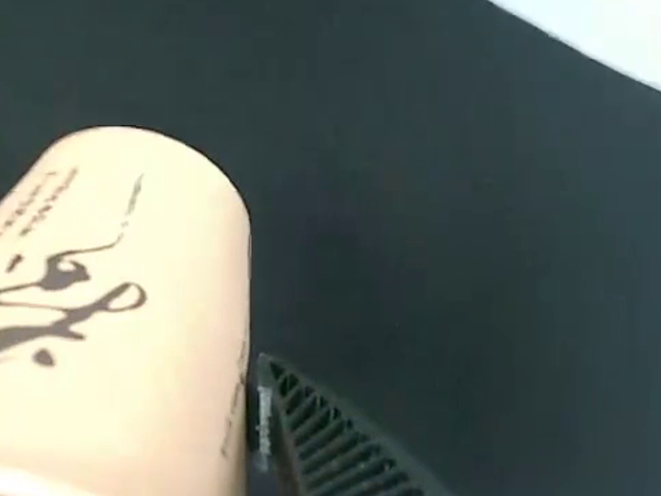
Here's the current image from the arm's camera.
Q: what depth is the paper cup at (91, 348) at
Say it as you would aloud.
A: ninety-seven millimetres
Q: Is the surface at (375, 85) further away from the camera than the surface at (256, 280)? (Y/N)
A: Y
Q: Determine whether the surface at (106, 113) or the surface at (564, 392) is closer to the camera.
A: the surface at (106, 113)
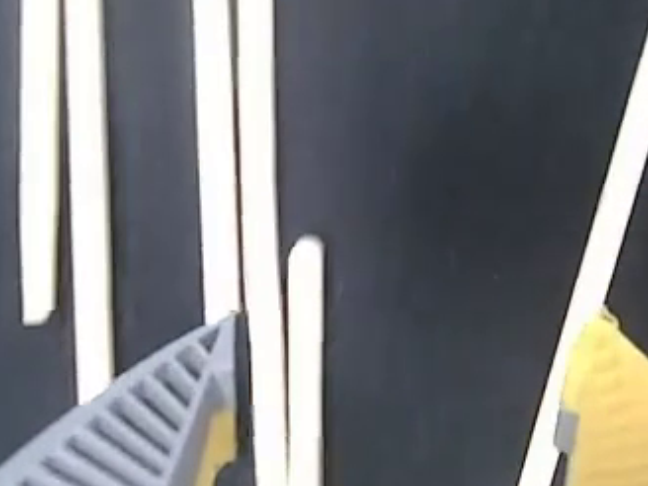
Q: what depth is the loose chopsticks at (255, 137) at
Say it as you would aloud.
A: one hundred sixty-three millimetres
